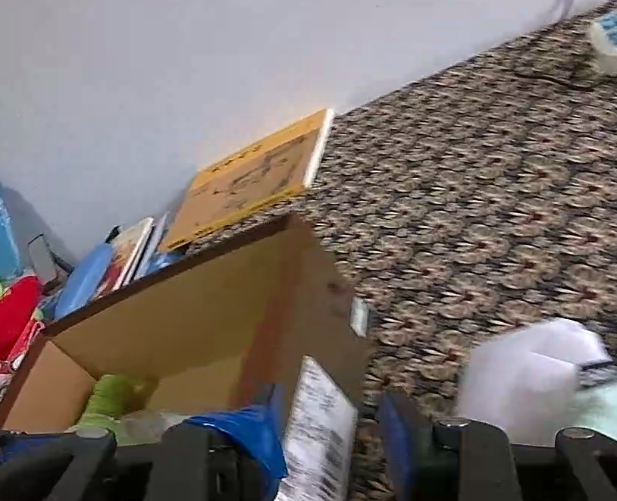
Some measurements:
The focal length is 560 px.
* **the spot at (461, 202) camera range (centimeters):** 47.4
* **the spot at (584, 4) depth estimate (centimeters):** 59.3
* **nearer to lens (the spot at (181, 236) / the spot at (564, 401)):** spot at (564, 401)
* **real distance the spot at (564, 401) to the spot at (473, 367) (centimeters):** 4.9
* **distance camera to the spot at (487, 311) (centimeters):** 36.8
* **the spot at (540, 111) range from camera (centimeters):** 49.9
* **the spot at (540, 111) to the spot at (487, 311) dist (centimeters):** 24.0
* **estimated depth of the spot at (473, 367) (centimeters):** 25.6
